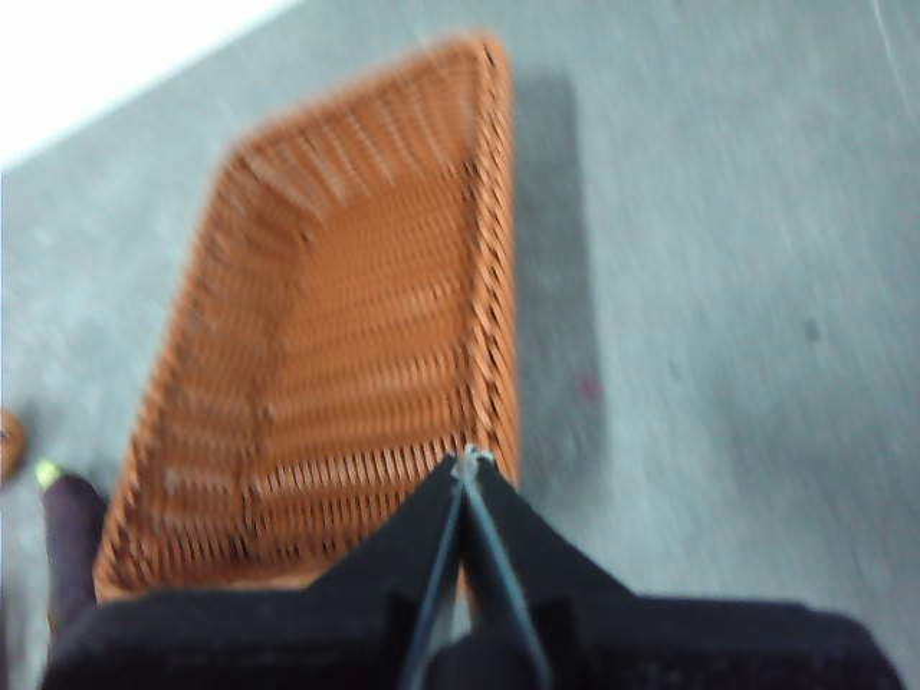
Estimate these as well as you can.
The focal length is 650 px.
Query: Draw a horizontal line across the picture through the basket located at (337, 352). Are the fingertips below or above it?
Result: below
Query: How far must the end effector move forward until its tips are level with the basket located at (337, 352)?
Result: 8.1 inches
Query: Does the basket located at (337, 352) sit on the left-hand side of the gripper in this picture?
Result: yes
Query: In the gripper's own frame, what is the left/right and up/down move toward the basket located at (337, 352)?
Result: left 2.8 inches; down 2.3 inches
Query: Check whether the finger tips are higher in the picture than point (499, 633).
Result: yes
